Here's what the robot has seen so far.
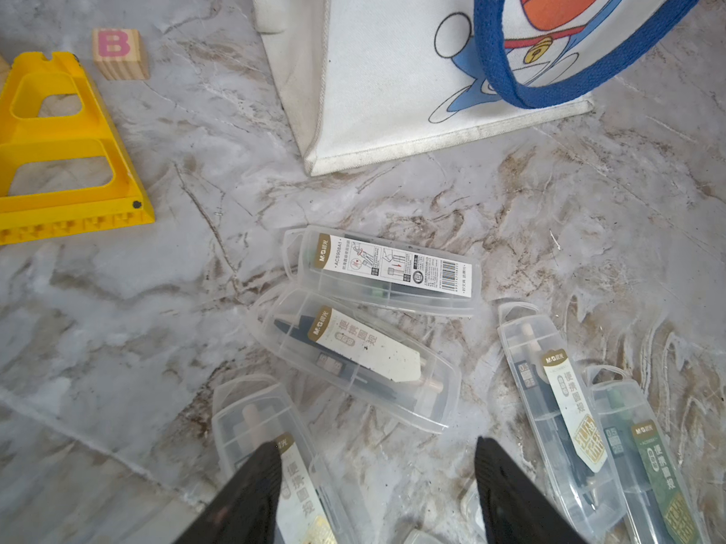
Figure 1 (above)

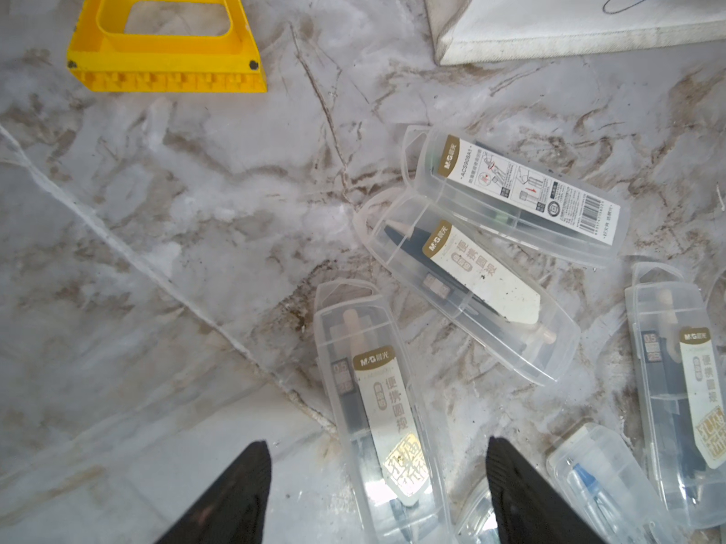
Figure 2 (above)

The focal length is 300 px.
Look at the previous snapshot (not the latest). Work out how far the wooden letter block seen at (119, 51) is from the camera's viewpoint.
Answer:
9.4 inches
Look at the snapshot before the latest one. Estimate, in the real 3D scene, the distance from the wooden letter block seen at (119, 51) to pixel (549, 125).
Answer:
14.7 inches
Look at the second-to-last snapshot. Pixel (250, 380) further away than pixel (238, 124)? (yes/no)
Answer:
no
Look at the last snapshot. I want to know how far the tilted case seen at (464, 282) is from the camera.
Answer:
6.5 inches
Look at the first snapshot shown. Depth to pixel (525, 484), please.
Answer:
2.7 inches
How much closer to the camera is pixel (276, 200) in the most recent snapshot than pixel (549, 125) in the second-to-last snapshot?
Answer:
4.8 inches
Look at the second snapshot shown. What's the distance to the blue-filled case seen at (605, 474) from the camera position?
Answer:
6.6 inches
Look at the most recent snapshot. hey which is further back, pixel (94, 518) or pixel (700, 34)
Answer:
pixel (700, 34)
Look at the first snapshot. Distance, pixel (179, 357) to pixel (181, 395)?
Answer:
0.8 inches
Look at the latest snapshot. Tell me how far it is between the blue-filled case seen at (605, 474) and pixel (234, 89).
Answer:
12.0 inches
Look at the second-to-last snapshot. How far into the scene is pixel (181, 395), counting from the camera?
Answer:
7.2 inches
